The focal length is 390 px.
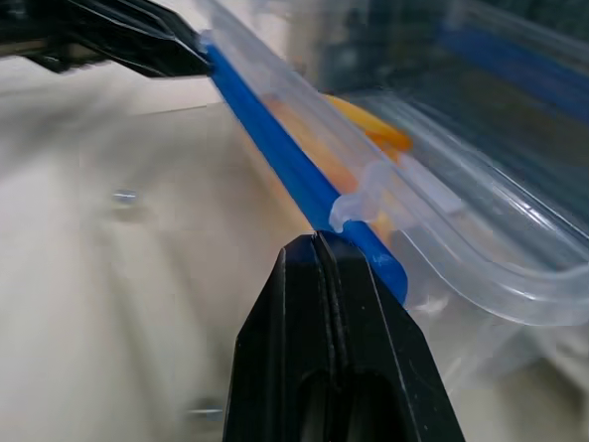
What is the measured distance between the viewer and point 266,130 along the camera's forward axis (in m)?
0.14

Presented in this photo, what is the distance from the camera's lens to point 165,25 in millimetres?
154

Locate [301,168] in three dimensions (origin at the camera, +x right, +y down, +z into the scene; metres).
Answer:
(0.002, -0.016, 0.121)

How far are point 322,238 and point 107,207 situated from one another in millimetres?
174

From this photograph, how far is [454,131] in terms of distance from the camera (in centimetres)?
26.8

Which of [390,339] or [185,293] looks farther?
[185,293]

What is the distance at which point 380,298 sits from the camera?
0.225 ft

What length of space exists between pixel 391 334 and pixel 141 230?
17.5 centimetres

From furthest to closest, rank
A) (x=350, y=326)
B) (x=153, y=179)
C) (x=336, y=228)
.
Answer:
(x=153, y=179) → (x=336, y=228) → (x=350, y=326)

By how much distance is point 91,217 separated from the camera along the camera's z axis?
21.3 cm

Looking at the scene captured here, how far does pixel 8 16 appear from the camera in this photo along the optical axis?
0.505 feet

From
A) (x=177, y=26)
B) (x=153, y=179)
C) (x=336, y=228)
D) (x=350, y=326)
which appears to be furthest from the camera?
(x=153, y=179)

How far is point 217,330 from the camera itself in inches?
6.55

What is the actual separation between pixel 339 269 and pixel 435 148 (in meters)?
0.21

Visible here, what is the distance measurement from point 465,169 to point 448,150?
20 millimetres

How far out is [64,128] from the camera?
0.28m

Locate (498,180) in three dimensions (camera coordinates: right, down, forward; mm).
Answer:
(124, -25, 237)

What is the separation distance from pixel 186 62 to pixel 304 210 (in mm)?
84

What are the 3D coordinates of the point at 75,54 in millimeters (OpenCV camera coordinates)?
(-98, -75, 174)

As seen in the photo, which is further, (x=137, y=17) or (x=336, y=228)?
(x=137, y=17)

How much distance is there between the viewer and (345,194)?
0.11 metres

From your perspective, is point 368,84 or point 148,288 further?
point 368,84

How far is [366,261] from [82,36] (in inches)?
6.31
